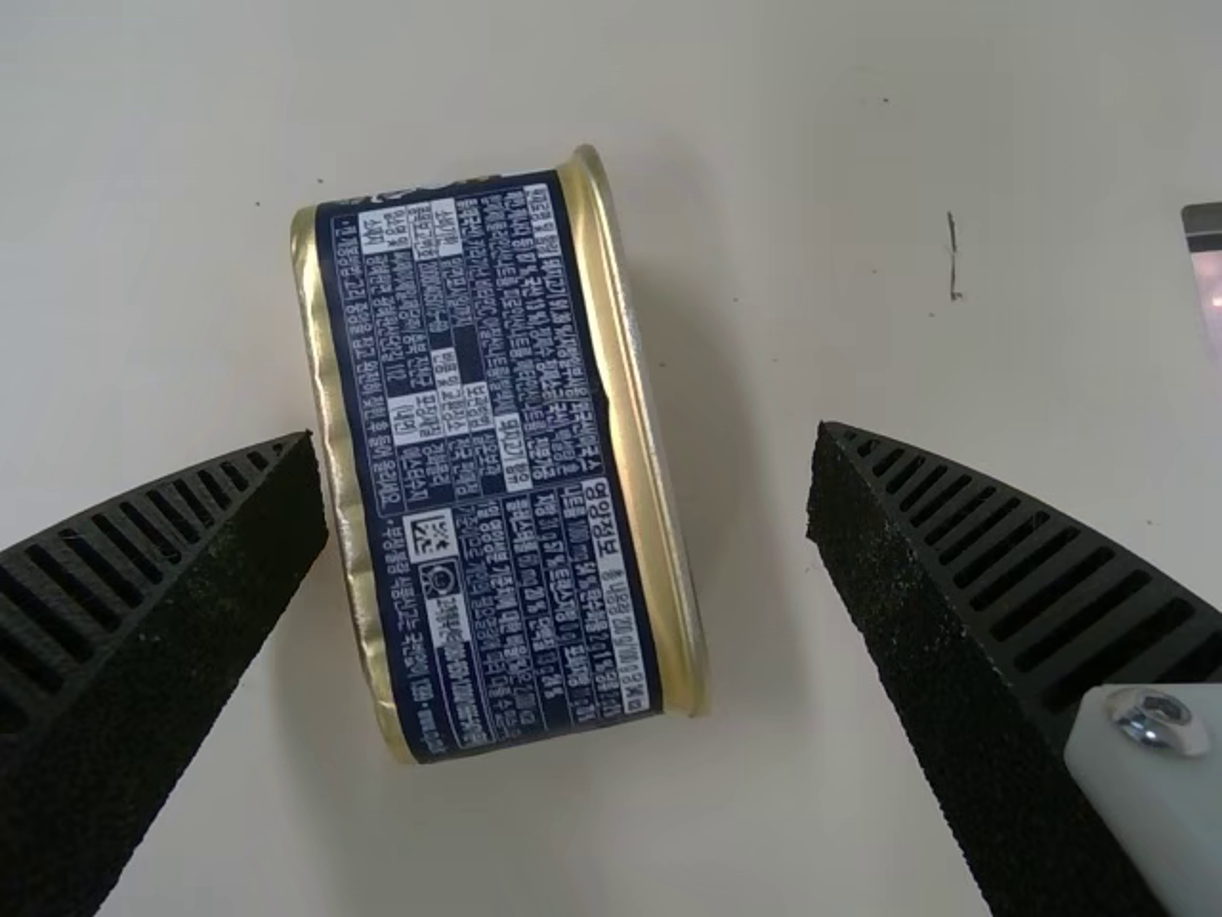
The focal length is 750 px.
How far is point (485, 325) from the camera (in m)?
0.115
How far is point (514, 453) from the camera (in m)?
0.114
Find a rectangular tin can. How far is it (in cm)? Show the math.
Location: (508, 461)
Edge pixels: (436, 190), (550, 736)
Apparent size = sqrt((550 - 436)^2 + (736 - 190)^2) = 558 px
True size ≈ 8.8 cm
Distance from the camera = focal length * true size / apparent size = 750 * 8.8 / 558 = 11.8 cm
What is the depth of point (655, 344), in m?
0.175
